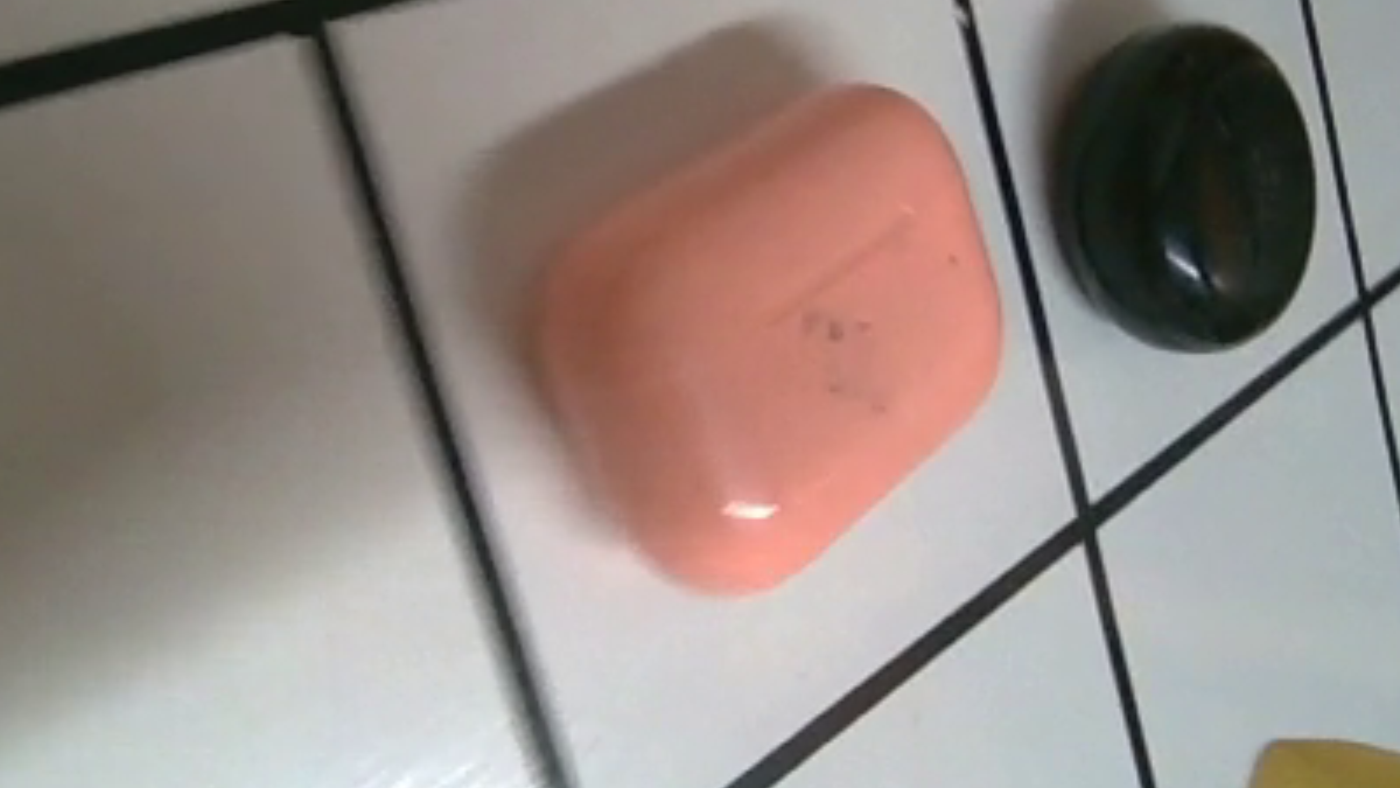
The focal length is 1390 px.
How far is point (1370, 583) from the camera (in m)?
0.261
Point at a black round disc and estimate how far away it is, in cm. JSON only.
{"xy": [1184, 152], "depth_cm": 19.3}
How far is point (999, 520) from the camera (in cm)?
19.5
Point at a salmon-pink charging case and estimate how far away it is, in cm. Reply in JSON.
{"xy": [771, 330], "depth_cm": 14.1}
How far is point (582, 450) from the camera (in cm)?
14.7
